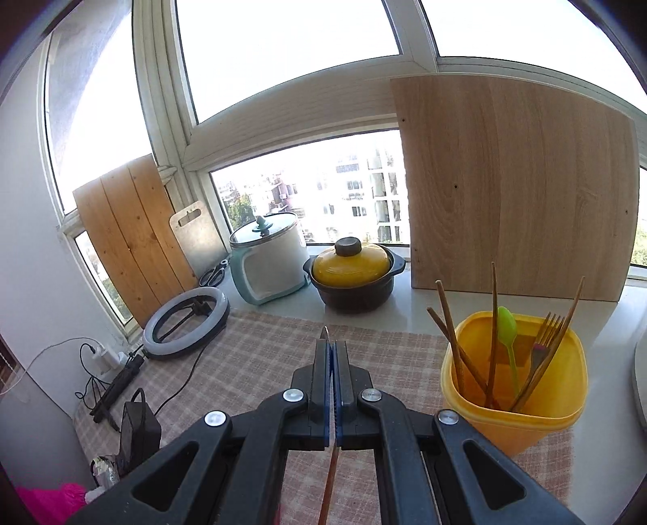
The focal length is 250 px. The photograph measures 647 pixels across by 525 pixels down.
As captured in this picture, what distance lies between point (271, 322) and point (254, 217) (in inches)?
15.63

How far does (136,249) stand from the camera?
1.726ft

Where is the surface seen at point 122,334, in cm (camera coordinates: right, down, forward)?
(-57.5, 15.1, 51.8)

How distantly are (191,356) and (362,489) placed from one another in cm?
41.2

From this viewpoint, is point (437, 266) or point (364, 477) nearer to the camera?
point (364, 477)

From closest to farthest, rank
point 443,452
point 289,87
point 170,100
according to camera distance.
point 443,452 → point 289,87 → point 170,100

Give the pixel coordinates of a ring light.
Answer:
(186,323)

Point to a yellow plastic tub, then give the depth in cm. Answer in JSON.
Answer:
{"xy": [514, 404], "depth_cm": 18.7}

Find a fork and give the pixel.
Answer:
(546, 335)

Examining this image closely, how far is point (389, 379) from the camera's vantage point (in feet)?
1.090

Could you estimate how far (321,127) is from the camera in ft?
1.472

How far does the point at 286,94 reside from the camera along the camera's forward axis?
42.4cm

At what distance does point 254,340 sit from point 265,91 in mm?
552

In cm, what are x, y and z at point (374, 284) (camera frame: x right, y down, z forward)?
(8.1, 0.5, 41.1)

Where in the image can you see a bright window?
(283,53)

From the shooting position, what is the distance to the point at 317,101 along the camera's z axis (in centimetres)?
41.0

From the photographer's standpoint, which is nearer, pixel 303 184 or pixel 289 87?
pixel 289 87

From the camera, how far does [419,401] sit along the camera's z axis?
289mm

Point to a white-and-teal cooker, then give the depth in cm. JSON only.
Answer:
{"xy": [271, 259], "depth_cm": 51.1}

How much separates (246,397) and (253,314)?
0.213 meters

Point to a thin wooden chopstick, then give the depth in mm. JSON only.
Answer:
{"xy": [328, 485], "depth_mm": 217}

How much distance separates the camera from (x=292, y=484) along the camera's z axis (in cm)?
22.6

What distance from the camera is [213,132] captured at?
1.761 feet
